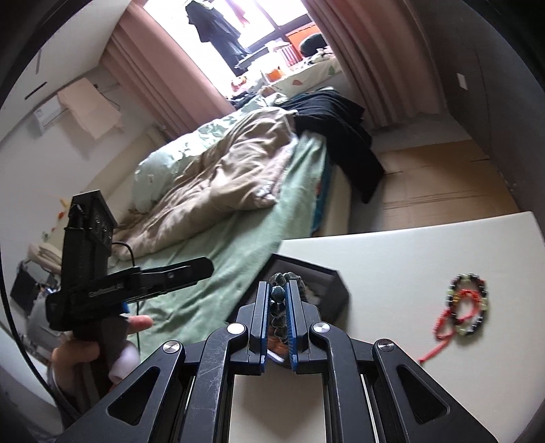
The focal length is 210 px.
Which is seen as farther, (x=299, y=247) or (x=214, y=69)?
(x=214, y=69)

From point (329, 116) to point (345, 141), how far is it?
0.129 m

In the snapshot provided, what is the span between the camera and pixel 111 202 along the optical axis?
1613 millimetres

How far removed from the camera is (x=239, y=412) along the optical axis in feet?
0.648

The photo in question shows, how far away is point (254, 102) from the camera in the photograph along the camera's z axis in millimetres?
1150

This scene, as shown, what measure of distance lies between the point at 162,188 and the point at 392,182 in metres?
1.341

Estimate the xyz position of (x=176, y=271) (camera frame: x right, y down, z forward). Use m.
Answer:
(-0.077, 0.029, 0.148)

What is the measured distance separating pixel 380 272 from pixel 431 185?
2.796 feet

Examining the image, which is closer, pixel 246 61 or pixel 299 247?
pixel 299 247

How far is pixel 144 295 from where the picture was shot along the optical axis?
125mm

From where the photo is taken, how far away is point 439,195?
71.5 centimetres

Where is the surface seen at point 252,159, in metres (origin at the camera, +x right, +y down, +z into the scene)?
(-0.072, -0.230, 0.616)

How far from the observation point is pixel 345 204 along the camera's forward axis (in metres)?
0.798

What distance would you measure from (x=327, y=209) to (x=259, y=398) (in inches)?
22.31

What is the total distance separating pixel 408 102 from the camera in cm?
104.0

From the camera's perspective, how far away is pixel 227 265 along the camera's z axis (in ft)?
1.383

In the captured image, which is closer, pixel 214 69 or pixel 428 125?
pixel 428 125

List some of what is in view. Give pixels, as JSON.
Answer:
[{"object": "blown-out window", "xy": [242, 28]}, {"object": "red-corded bracelet", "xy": [468, 303]}, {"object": "bead bracelet", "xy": [277, 296]}]
